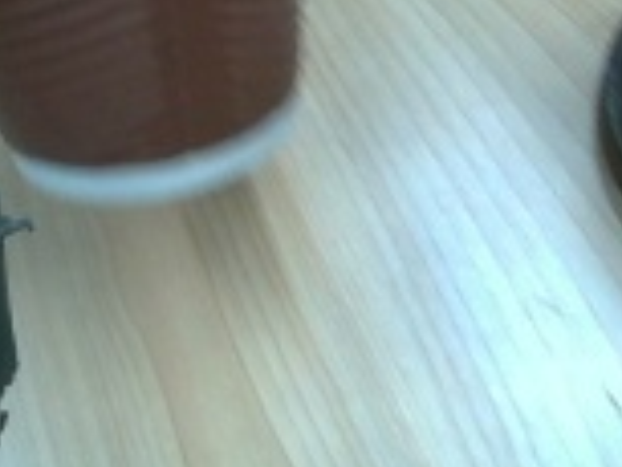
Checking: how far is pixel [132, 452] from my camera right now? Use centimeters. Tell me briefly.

From where the picture was taken, pixel [132, 452] is about 19.8 cm away.

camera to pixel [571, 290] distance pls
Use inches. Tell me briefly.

Pixel [571, 290] lies at roughly 8.2 in from the camera.

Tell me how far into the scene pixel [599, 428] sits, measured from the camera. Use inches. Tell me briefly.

The distance from the camera to pixel [599, 428] is 7.6 in.

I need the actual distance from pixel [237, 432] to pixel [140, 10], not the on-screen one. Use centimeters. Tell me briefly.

Straight-line distance, pixel [237, 432] to pixel [140, 10]: 9.9 cm.

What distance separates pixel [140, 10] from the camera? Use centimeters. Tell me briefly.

The camera sees pixel [140, 10] at a depth of 14.2 cm.

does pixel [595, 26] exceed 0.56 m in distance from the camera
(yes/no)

no

